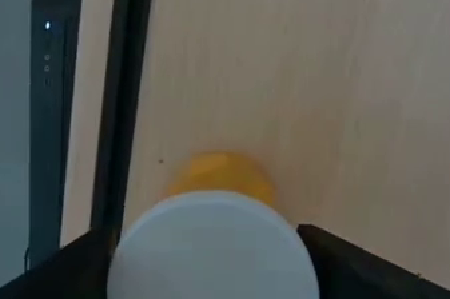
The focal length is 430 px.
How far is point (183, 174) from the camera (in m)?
0.150
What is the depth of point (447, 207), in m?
0.136
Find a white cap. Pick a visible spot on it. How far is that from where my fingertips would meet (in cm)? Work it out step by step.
Where the fingertips would meet: at (213, 248), depth ≈ 11.0 cm
White cap: at (214, 287), depth ≈ 8.7 cm
Ahead = object depth − fingertip depth = 8.7 − 11.0 = -2.3 cm
Right of the fingertips ≈ -0.2 cm
Down from the fingertips ≈ 0.4 cm
Distance = √(ahead² + right² + down²) = √((-2.3)² + (-0.2)² + 0.4²) = 2.3 cm
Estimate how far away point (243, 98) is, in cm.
14.3
